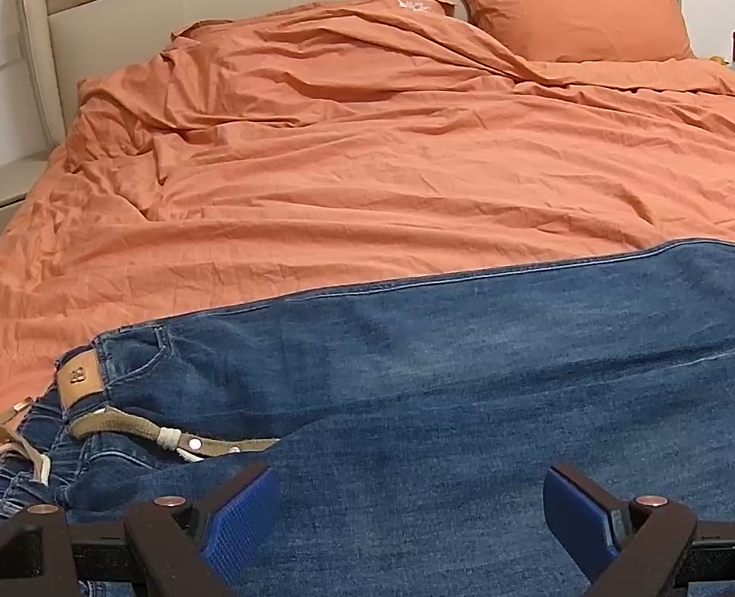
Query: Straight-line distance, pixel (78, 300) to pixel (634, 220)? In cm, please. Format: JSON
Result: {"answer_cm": 65.4}
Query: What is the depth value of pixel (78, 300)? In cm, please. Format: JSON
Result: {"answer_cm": 59.4}
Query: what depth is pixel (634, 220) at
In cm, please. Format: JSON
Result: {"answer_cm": 65.3}
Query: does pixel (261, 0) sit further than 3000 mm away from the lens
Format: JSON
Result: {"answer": false}
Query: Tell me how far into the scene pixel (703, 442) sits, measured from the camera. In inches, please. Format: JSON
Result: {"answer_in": 13.4}
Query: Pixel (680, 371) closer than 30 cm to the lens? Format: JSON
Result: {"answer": false}
